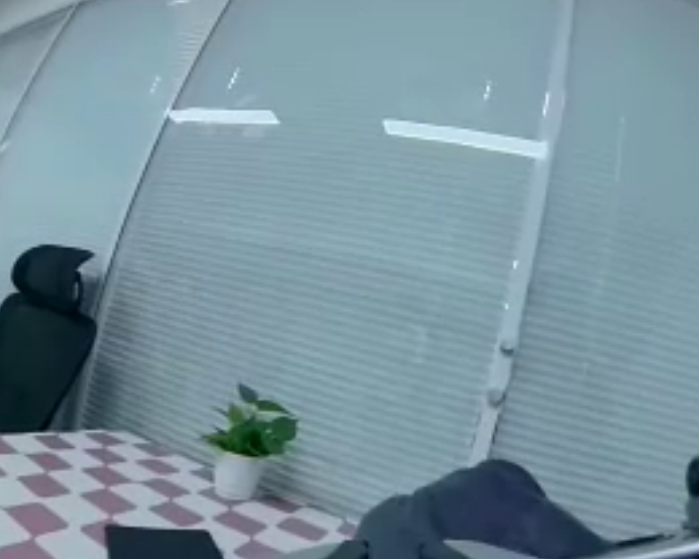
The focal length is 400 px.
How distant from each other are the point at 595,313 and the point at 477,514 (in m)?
0.751

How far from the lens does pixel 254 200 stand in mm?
1063

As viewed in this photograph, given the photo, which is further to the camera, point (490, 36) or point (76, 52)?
point (76, 52)

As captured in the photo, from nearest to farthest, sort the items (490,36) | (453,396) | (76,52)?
(453,396)
(490,36)
(76,52)

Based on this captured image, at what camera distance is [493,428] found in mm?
723

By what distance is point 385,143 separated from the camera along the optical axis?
39.35 inches

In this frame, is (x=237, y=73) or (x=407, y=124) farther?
(x=237, y=73)

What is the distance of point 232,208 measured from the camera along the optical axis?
42.41 inches

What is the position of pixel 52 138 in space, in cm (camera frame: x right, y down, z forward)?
(-117.3, -58.8, 144.4)

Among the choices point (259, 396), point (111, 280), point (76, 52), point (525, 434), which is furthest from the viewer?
point (76, 52)

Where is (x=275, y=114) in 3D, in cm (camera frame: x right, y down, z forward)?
(-20.9, -46.4, 112.6)

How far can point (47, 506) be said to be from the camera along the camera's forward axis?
467 millimetres

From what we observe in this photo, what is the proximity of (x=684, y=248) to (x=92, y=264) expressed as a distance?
5.138 ft

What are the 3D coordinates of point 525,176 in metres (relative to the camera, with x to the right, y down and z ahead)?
(0.395, -0.247, 0.877)

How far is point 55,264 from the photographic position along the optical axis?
1050 millimetres

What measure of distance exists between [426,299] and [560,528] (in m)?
0.737

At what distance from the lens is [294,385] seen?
0.896 metres

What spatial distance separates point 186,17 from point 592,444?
185.1 cm

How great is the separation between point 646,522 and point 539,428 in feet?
1.011

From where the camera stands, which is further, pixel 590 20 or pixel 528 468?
pixel 590 20

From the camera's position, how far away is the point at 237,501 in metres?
0.709

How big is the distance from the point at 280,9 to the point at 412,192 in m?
0.855

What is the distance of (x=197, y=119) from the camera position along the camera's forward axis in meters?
1.212
